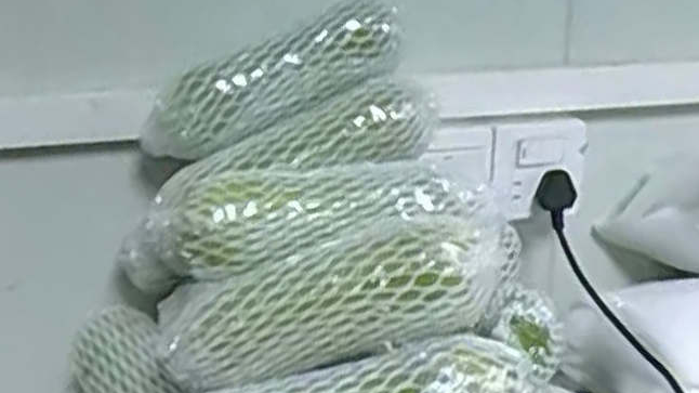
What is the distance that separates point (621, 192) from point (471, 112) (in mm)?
196

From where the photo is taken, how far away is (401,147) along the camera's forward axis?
65.0cm

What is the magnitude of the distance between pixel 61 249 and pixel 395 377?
499mm

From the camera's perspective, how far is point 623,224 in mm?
837

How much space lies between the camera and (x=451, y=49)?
2.616ft

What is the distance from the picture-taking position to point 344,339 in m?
0.523

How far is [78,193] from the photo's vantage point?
31.68 inches

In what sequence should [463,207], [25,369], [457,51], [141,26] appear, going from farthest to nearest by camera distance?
1. [25,369]
2. [141,26]
3. [457,51]
4. [463,207]

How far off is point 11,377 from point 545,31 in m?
0.733

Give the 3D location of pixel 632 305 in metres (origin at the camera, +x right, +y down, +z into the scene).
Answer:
(0.244, 0.095, 0.754)

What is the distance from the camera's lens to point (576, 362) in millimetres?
768

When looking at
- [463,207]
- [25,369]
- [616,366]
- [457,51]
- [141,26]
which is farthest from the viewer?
[25,369]

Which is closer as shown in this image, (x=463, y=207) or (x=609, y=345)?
(x=463, y=207)

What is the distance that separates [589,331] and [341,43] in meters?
0.335

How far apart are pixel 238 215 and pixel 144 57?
1.403ft

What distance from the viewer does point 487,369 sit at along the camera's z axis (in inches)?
19.83

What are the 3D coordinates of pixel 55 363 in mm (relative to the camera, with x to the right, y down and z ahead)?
(-360, 204, 1044)

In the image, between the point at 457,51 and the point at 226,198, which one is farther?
the point at 457,51

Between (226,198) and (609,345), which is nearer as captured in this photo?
(226,198)

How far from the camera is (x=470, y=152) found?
75.0cm

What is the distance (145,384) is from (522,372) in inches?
10.32

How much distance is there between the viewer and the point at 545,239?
33.73 inches

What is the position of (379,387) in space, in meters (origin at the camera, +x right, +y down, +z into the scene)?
(0.017, 0.111, 0.504)
